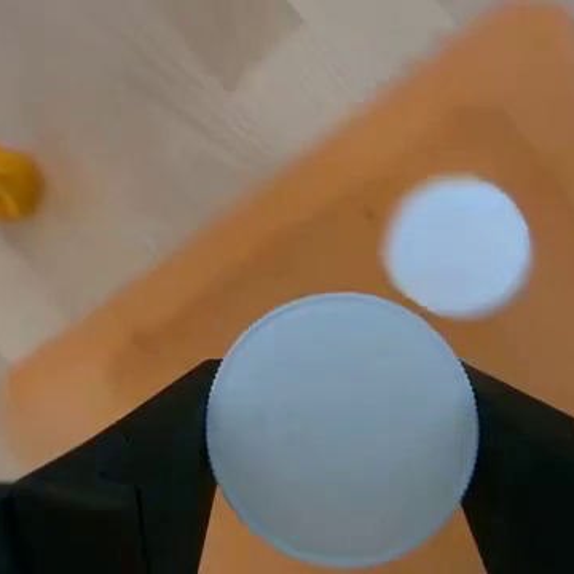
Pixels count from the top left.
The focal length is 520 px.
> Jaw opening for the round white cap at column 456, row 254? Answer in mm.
46 mm
